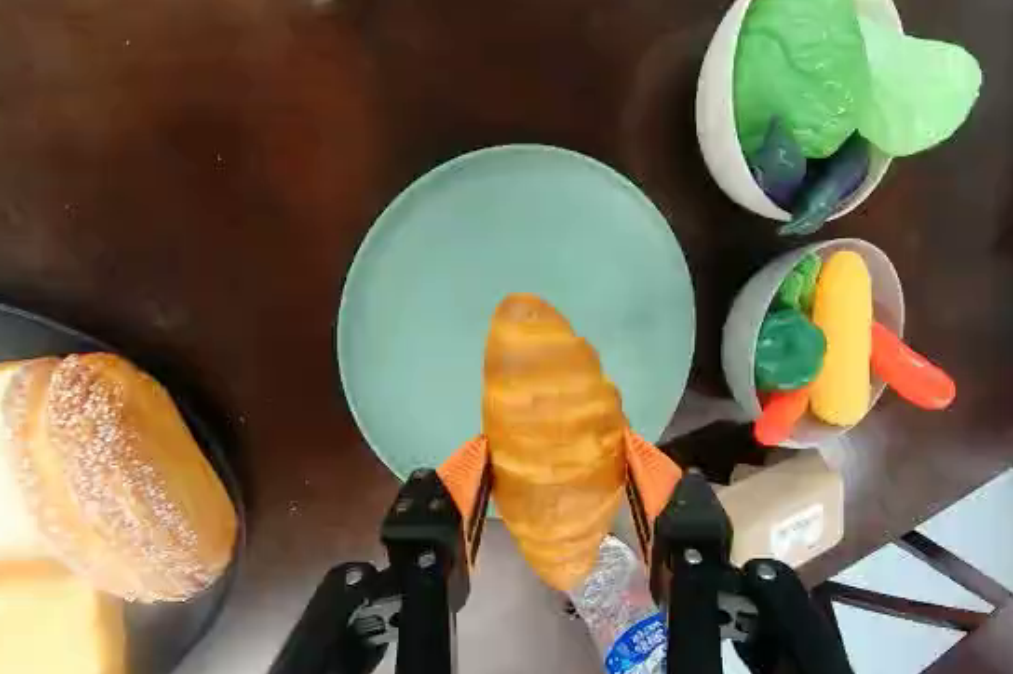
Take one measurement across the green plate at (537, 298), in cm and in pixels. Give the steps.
Actual span ≈ 24.2 cm
Opposite edges: (337, 329), (687, 275)
Span in the image = √((687 − 337)² + (329 − 275)²) = 354 px
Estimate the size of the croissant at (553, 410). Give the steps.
Actual span ≈ 12.5 cm
Opposite edges: (553, 308), (553, 585)
Span in the image = 585 − 308 = 277 px
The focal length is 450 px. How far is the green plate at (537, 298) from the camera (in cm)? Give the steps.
Depth = focal length × actual span / span in the image = 450 × 24.2 / 354 = 30.8 cm
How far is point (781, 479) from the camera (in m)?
0.39
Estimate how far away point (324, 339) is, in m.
0.27
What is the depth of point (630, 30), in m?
0.30
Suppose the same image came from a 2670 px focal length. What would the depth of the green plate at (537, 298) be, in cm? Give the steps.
Depth = focal length × actual span / span in the image = 2670 × 24.2 / 354 = 182.5 cm
